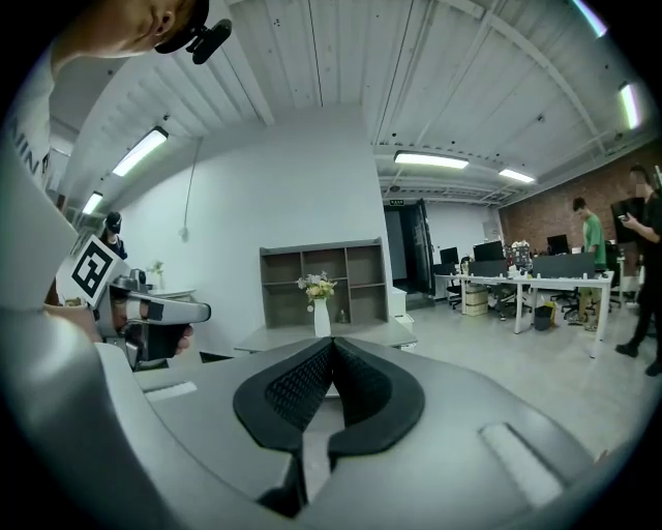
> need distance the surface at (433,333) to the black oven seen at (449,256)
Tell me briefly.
The camera can't see the black oven from here.
